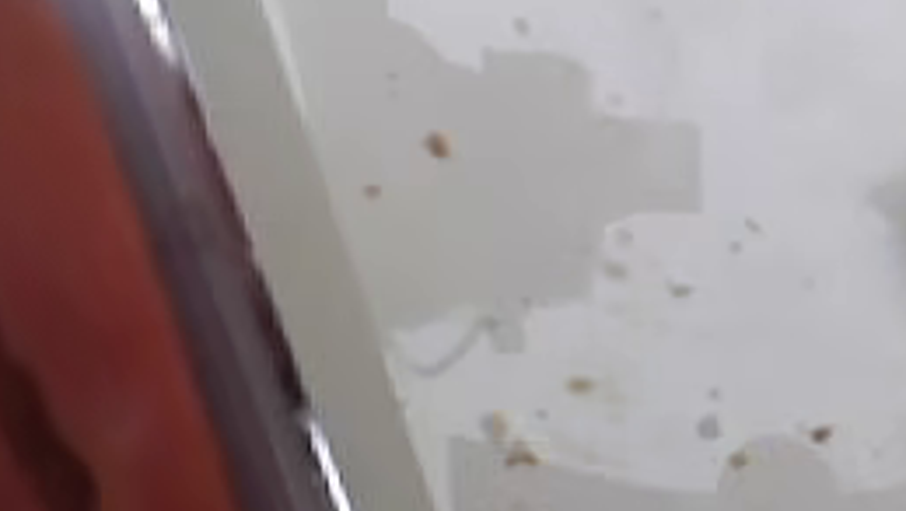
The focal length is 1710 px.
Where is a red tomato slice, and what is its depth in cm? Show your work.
Pixel: (78, 302)
Edge pixels: (52, 421), (194, 371)
Apparent size = sqrt((194 - 52)^2 + (421 - 371)^2) = 151 px
Physical size: about 1.3 cm
Distance = focal length * physical size / apparent size = 1710 * 1.3 / 151 = 14.7 cm
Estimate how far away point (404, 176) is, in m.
0.20
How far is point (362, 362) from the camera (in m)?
0.20
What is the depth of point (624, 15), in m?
0.20
